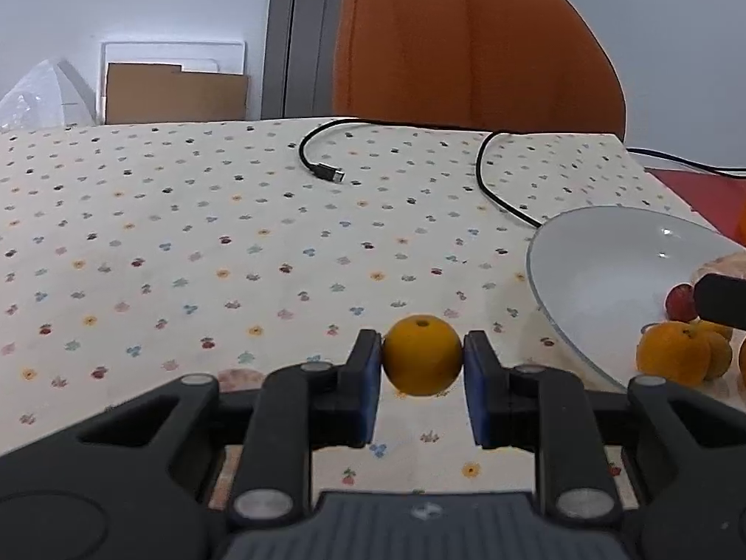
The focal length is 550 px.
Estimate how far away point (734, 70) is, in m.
1.020
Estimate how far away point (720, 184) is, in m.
0.589
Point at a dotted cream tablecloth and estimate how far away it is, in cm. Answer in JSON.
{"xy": [136, 251], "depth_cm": 30.2}
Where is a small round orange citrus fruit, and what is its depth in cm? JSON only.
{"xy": [422, 354], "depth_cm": 14.3}
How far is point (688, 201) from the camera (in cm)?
52.5
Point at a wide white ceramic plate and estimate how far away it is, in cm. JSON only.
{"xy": [586, 267], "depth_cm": 33.9}
